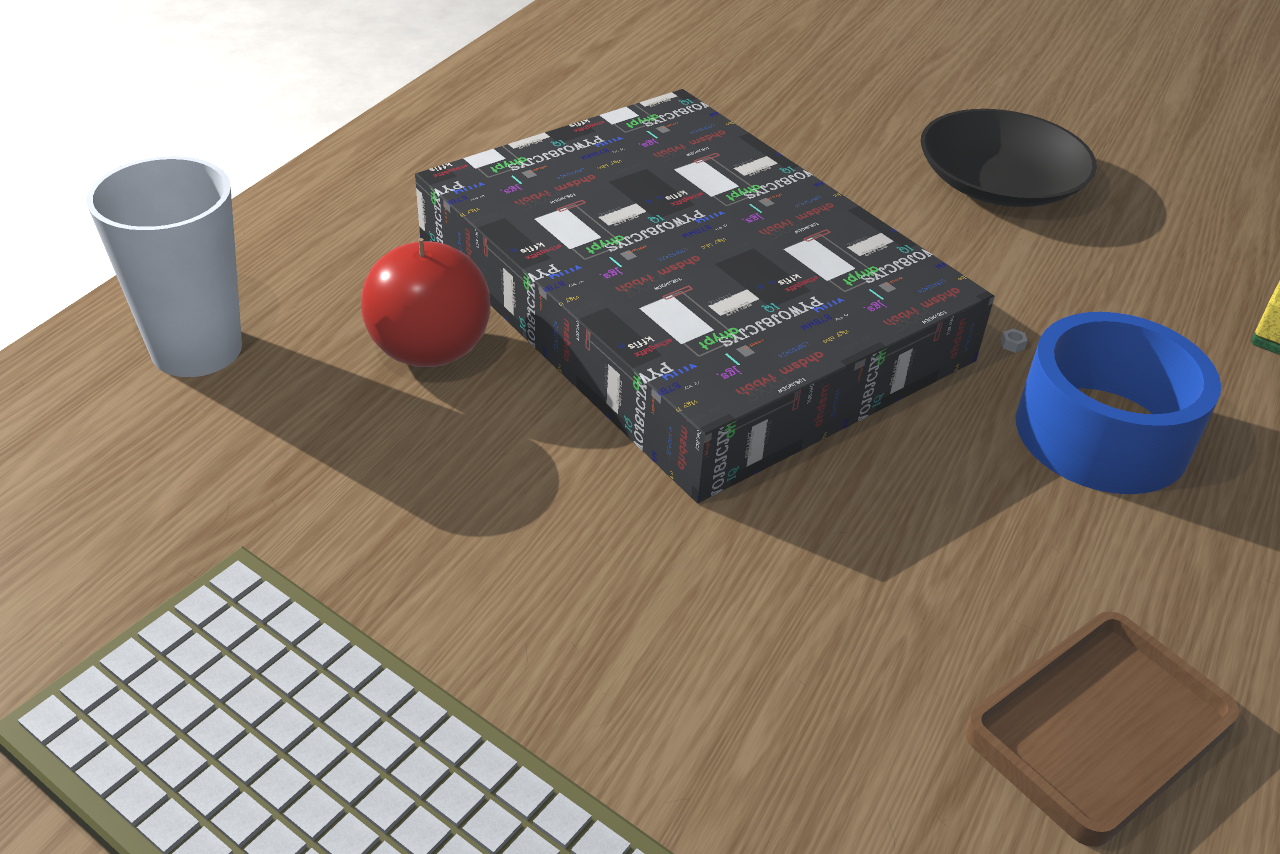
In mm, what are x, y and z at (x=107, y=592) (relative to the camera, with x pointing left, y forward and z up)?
(243, 586, -76)

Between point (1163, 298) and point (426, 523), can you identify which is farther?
point (1163, 298)

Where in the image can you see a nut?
(1014,340)

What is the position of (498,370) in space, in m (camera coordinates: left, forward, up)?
(0.079, 0.716, 0.032)

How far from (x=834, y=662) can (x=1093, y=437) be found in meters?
0.188

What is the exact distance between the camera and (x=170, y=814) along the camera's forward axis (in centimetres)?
48.6

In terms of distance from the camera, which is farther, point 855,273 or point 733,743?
point 855,273

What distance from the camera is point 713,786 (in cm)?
52.5

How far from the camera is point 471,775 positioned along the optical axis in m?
0.505

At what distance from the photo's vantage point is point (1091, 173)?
858 millimetres

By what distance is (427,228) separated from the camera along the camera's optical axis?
2.597 ft

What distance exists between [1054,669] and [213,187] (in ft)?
1.585

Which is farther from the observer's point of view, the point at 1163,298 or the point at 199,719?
the point at 1163,298

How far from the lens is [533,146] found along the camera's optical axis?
0.804 meters

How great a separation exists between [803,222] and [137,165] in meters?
0.369

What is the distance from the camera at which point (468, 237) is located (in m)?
0.747

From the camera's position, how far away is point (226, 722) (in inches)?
20.38

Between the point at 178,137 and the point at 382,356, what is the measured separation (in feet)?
5.362
